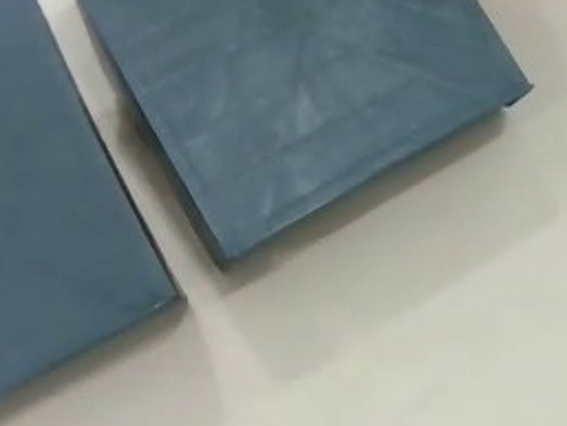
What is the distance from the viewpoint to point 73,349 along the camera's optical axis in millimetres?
430

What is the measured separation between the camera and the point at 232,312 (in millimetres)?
494

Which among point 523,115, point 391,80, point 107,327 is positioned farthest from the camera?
point 523,115

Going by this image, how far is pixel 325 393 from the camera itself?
1.546ft

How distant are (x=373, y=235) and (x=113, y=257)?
0.547 ft

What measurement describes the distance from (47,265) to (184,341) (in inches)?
4.04

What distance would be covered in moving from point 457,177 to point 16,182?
0.277m

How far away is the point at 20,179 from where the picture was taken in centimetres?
44.2

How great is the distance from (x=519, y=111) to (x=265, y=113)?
186mm

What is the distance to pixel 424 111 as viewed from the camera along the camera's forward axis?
462mm

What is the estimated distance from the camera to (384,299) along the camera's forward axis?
48.9 centimetres

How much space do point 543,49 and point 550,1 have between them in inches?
1.80

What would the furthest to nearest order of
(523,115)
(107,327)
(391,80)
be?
(523,115)
(391,80)
(107,327)

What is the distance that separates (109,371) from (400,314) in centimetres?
18.6

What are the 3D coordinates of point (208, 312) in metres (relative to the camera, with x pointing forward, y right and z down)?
(0.495, -0.048, 0.061)

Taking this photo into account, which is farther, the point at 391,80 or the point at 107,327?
the point at 391,80

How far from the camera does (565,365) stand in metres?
0.464

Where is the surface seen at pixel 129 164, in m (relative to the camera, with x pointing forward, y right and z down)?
(0.529, -0.104, -0.033)

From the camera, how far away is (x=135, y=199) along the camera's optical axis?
1.712 feet

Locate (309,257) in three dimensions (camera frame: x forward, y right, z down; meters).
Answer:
(0.503, 0.017, 0.028)

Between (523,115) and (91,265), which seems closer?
(91,265)

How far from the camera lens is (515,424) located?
17.87 inches

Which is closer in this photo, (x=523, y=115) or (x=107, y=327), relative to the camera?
(x=107, y=327)
